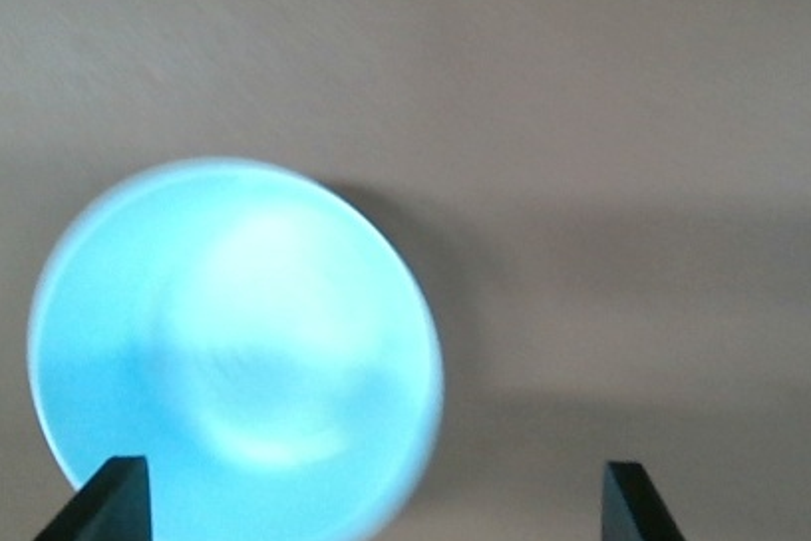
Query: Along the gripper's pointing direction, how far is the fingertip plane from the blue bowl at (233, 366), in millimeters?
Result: 95
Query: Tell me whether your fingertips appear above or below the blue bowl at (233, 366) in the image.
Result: below
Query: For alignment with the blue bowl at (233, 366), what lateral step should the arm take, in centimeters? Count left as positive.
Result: 5.6
